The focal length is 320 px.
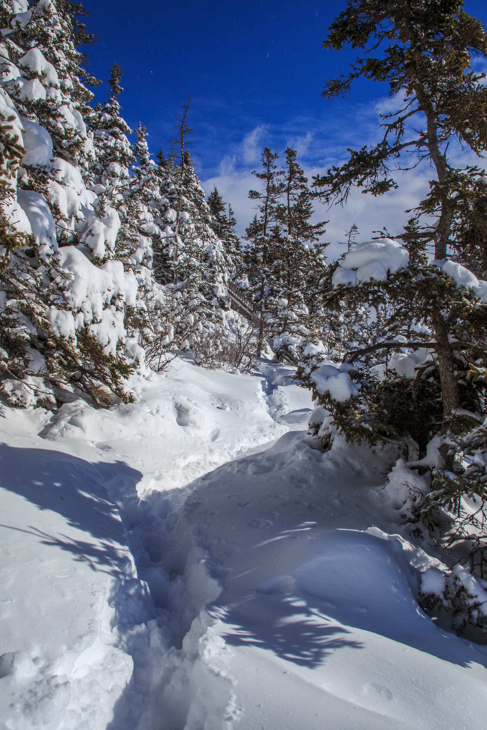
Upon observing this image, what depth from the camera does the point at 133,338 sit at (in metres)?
8.20

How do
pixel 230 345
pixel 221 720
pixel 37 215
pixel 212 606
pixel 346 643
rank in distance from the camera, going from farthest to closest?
1. pixel 230 345
2. pixel 37 215
3. pixel 212 606
4. pixel 346 643
5. pixel 221 720

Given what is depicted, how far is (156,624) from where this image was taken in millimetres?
3217

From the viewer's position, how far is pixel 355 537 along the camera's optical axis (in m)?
3.62

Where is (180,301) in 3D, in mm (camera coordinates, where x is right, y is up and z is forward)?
(-2891, 2940, 14922)

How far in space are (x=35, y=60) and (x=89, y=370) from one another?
5958 mm

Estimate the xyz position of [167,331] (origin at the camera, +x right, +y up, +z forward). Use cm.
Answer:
(-270, 118, 1143)

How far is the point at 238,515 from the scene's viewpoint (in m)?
4.64

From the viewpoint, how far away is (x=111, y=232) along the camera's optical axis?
21.1 ft

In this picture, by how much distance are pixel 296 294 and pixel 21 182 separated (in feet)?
53.3

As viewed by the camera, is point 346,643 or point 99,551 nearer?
point 346,643

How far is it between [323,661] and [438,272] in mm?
3943

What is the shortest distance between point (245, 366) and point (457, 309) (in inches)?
557

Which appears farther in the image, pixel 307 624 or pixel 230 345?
pixel 230 345

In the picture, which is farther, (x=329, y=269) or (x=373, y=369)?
(x=373, y=369)

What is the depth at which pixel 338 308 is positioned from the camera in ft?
14.4

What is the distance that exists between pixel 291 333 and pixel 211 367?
6.42 meters

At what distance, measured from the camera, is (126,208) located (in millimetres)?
9938

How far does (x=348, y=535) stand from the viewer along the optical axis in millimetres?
3676

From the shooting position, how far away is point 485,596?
3078mm

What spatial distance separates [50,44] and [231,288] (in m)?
23.5

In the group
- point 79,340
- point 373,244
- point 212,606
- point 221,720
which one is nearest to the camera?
point 221,720

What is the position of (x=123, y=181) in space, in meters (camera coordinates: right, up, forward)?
(-5.83, 8.92, 15.65)
